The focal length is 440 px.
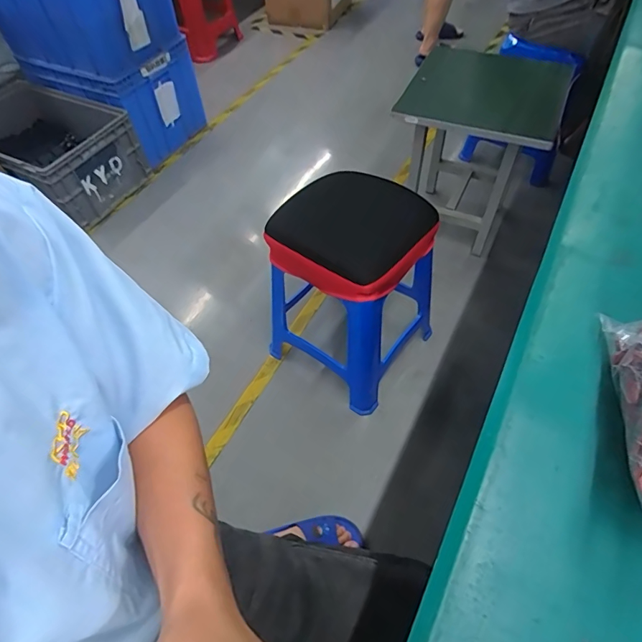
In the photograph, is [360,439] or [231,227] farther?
[231,227]

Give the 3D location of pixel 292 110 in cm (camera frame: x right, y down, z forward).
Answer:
(-13.5, -100.1, 206.9)

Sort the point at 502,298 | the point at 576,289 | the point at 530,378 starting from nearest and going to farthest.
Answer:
the point at 530,378 < the point at 576,289 < the point at 502,298

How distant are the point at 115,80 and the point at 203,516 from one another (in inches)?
64.92

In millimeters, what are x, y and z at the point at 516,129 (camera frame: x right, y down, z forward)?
(492, -481, 1094)

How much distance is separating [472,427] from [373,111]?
1.365 meters

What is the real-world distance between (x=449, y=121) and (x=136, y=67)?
44.86 inches

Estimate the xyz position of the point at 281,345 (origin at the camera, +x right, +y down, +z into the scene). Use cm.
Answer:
(-11.0, 6.8, 122.7)

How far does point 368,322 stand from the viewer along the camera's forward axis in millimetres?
902

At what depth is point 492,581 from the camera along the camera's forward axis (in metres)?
0.282

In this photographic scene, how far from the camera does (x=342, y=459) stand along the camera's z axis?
1.100 meters

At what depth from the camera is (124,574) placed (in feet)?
1.005

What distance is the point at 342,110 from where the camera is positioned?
1912 mm

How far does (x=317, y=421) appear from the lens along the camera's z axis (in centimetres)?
116.0

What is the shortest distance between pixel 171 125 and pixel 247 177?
347 mm

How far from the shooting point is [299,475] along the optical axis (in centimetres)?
109.4

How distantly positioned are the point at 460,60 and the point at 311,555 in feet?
4.341

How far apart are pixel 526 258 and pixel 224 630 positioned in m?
1.396

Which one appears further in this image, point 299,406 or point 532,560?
point 299,406

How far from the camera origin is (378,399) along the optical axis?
1.165 metres

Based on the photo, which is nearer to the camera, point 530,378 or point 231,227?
point 530,378

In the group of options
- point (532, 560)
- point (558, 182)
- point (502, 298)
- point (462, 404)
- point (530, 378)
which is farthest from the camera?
point (558, 182)

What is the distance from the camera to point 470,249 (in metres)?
1.431
